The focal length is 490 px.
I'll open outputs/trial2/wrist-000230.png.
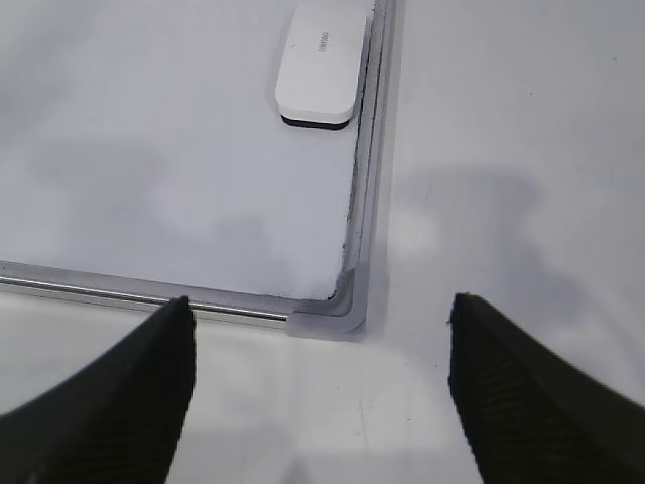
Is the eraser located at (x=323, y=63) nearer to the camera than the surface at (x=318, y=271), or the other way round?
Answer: Between the surface at (x=318, y=271) and the eraser located at (x=323, y=63), the one that comes first in depth is the surface at (x=318, y=271).
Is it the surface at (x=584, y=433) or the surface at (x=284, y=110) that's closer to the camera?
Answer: Of the surface at (x=584, y=433) and the surface at (x=284, y=110), the shallower in depth is the surface at (x=584, y=433).
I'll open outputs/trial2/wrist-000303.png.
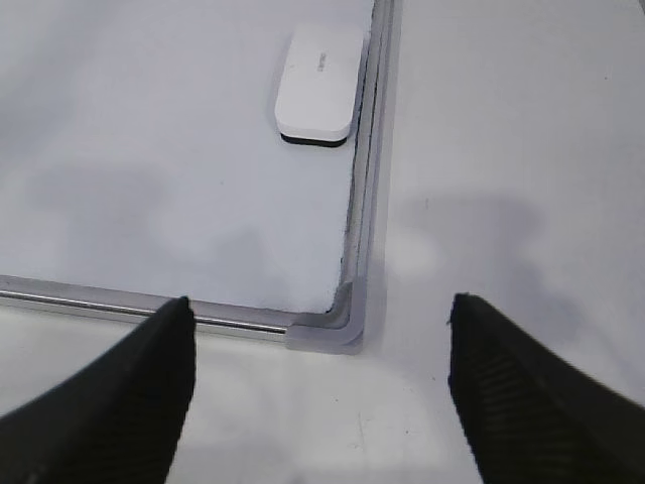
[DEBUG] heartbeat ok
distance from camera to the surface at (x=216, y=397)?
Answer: The surface at (x=216, y=397) lies at roughly 28.6 centimeters from the camera.
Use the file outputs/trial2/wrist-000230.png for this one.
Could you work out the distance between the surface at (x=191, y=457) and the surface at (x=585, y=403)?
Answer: The distance separating the surface at (x=191, y=457) and the surface at (x=585, y=403) is roughly 23.9 centimeters.
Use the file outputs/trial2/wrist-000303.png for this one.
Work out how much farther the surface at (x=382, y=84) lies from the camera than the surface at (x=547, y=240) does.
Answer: The offset in depth of the surface at (x=382, y=84) relative to the surface at (x=547, y=240) is 8.8 centimeters.
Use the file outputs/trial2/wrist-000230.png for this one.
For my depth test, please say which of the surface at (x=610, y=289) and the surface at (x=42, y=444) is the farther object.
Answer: Of the surface at (x=610, y=289) and the surface at (x=42, y=444), the more remote from the camera is the surface at (x=610, y=289).
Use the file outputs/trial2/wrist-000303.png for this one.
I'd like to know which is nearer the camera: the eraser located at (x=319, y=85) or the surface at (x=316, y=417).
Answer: Measured from the camera, the closer of the eraser located at (x=319, y=85) and the surface at (x=316, y=417) is the surface at (x=316, y=417).
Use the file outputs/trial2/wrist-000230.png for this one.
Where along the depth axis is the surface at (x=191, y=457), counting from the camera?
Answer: The range from the camera to the surface at (x=191, y=457) is 26.3 centimeters.
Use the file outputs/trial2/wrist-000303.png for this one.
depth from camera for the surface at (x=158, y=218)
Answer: The range from the camera to the surface at (x=158, y=218) is 35.3 centimeters.
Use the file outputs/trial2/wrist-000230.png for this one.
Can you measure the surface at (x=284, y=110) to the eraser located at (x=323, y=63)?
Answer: The straight-line distance between the surface at (x=284, y=110) and the eraser located at (x=323, y=63) is 5.8 centimeters.
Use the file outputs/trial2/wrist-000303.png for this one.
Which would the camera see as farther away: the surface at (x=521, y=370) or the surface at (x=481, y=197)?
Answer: Of the surface at (x=521, y=370) and the surface at (x=481, y=197), the more distant from the viewpoint is the surface at (x=481, y=197).
